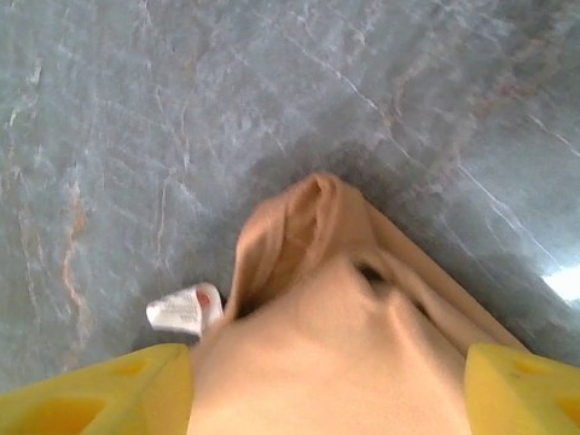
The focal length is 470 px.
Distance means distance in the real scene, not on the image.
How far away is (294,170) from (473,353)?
0.250 feet

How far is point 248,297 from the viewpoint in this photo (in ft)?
0.529

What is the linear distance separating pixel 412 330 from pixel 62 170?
16.1 centimetres

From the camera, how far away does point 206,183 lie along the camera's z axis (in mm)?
166

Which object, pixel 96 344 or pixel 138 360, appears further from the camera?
pixel 96 344

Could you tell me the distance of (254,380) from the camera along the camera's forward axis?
0.135 m

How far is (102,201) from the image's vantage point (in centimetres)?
20.2

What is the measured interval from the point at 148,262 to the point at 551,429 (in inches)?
7.00

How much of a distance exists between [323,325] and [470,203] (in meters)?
0.050

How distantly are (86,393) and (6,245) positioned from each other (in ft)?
0.751

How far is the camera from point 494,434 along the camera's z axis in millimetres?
79

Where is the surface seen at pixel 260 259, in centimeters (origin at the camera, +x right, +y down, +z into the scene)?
(-0.9, 1.3, 14.9)

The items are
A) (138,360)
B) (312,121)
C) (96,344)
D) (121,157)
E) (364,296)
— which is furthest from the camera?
(96,344)

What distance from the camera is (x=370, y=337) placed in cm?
11.2

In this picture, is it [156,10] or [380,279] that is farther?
[156,10]

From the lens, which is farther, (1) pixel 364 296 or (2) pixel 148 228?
(2) pixel 148 228

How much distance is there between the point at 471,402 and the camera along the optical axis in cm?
9.0

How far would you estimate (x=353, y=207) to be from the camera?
0.126 metres

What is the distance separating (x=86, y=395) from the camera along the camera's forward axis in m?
0.075

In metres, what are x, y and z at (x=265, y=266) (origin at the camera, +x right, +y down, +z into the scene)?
(-0.008, 0.015, 0.151)

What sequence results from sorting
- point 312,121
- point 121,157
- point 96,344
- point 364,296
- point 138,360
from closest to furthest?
point 138,360, point 364,296, point 312,121, point 121,157, point 96,344

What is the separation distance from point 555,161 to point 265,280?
0.303 ft

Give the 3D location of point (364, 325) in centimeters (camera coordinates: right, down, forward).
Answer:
(1.7, 2.5, 11.1)
